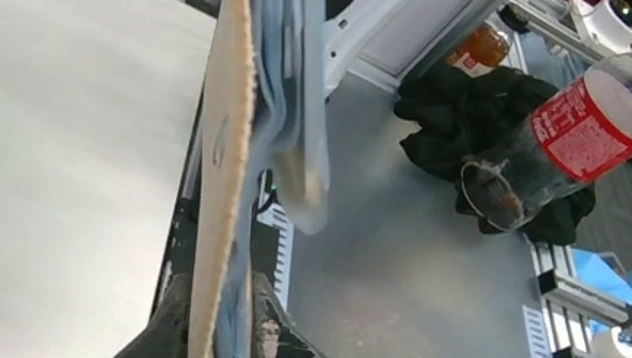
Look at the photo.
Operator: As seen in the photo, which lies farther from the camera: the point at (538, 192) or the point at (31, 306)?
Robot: the point at (538, 192)
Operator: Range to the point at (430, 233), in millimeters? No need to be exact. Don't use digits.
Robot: eight hundred eleven millimetres
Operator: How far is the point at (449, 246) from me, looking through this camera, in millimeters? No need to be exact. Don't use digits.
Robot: eight hundred nineteen millimetres
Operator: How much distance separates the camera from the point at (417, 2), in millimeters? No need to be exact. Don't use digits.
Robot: eight hundred eighty-five millimetres
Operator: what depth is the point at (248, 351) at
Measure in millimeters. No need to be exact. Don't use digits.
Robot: ninety-four millimetres
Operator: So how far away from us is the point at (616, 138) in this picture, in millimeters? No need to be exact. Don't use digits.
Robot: seven hundred eighteen millimetres
